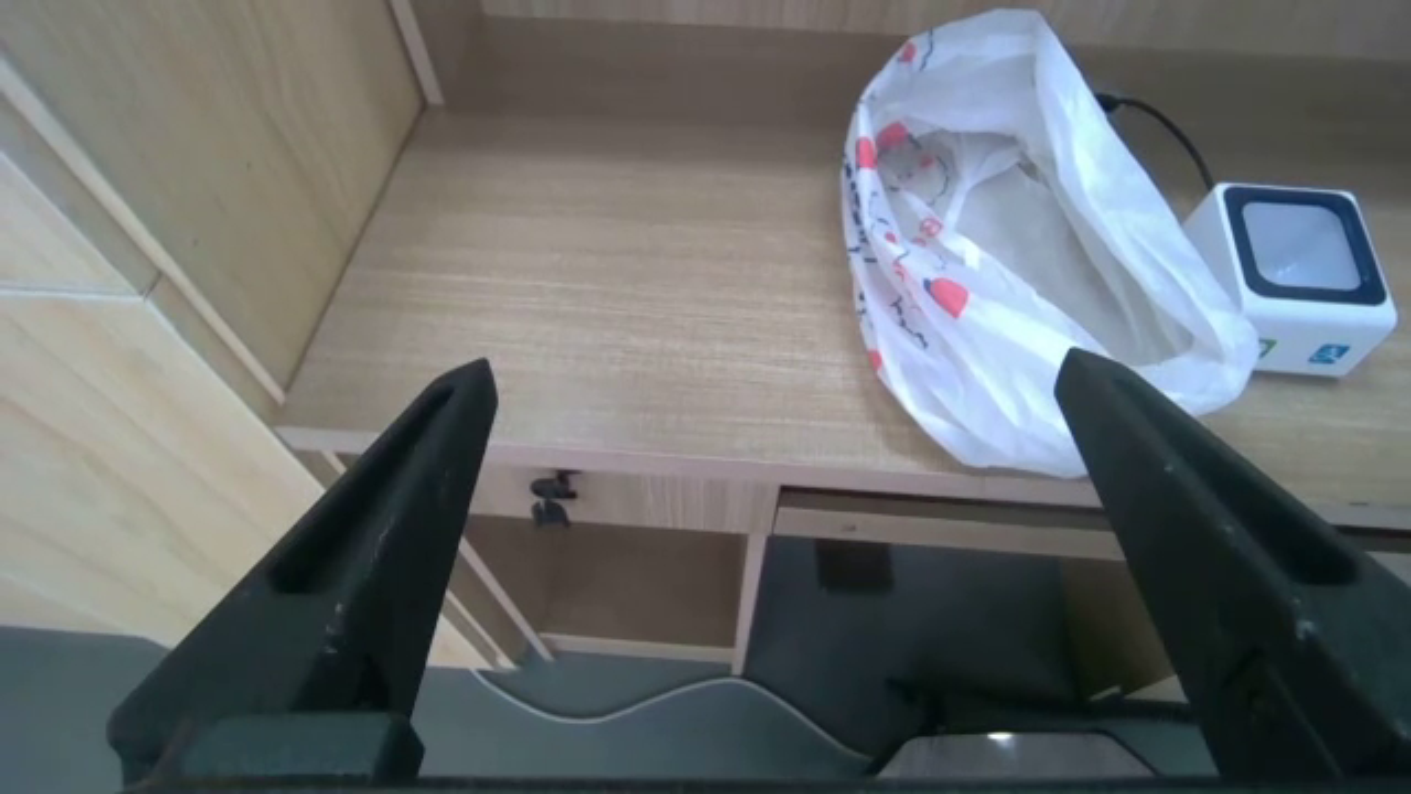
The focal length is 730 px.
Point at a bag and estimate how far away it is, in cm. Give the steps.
Position in the image: (1021, 254)
Opposite edges: (869, 357), (1143, 171)
Span in the image = √((1143 − 869)² + (357 − 171)²) = 331 px
Physical span ≈ 22.0 cm
Distance from the camera = focal length × physical span ÷ span in the image = 730 × 22.0 ÷ 331 = 48.5 cm
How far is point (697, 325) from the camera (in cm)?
48.6
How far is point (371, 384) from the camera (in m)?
0.455
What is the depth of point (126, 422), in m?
0.452
